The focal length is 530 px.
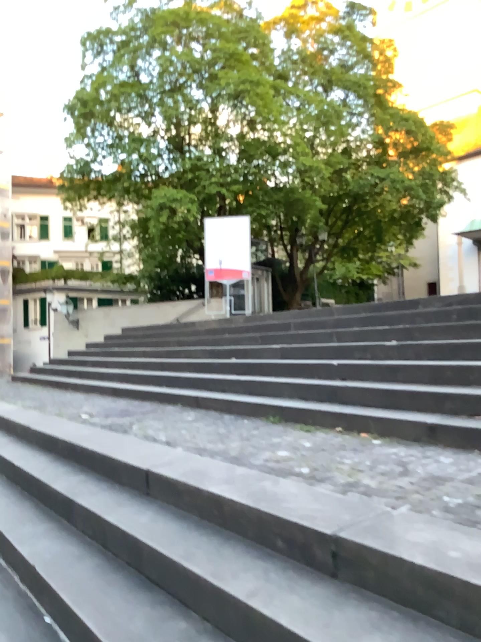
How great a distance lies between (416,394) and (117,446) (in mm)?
2044

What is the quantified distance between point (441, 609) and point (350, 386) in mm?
2796

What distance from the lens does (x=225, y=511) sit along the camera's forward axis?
221cm

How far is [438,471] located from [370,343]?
2.25 meters

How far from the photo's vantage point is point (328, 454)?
9.64ft

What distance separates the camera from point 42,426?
4.12 m

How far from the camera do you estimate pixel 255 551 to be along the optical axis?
2025mm

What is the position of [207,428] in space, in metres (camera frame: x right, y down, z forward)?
(-0.22, 0.78, 3.61)

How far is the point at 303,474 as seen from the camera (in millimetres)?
2385

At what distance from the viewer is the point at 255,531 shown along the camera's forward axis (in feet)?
6.83

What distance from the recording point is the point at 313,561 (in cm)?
183

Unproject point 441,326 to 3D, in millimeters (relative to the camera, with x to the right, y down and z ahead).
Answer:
(1664, 99, 4371)

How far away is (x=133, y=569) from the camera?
231 cm

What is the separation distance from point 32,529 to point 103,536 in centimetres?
40

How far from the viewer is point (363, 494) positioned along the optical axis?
7.11 feet

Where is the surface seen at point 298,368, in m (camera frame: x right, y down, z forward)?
(0.55, 0.51, 4.95)

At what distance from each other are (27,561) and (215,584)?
1086 mm
